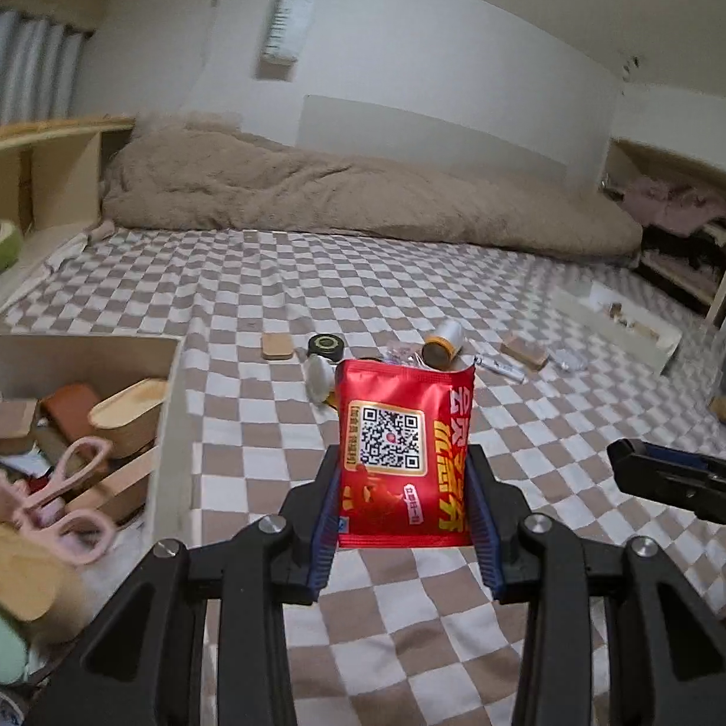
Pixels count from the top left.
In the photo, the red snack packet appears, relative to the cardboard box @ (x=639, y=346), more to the left.
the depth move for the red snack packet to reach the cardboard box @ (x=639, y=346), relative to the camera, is farther
